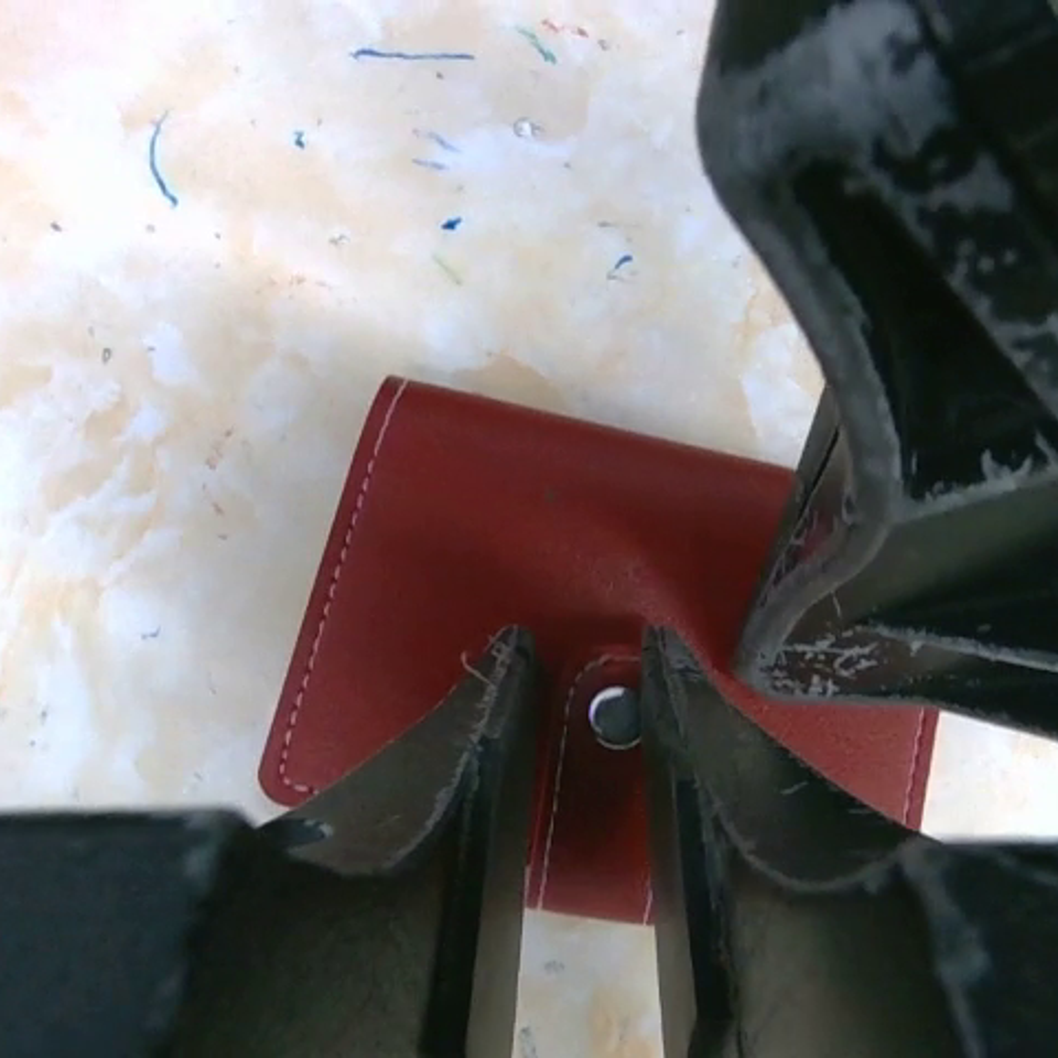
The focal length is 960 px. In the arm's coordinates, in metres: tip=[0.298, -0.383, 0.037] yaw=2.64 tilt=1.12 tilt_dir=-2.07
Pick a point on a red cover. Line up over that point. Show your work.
Red cover: at (534, 519)
Spot straight below the gripper: (586, 654)
Error right in the image ≈ -0.008 m
Error up in the image ≈ 0.022 m
Image right, in the arm's axes = (cos(yaw), sin(yaw)) = (cos(2.64), sin(2.64)) = (-0.877, 0.481)
Image up, in the arm's axes = (-sin(yaw), cos(yaw)) = (-0.481, -0.877)
Move = error right × image right + error up × image up = -0.008 × (-0.877, 0.481) + 0.022 × (-0.481, -0.877) = (-0.004, -0.023) m
New position = tip + move = (0.298, -0.383) + (-0.004, -0.023) = (0.294, -0.406) m
Distance to move = √((-0.004)² + (-0.023)²) = 0.023 m
Lined up before the move (within 0.02 m)? 0.023 ≥ 0.02, so no
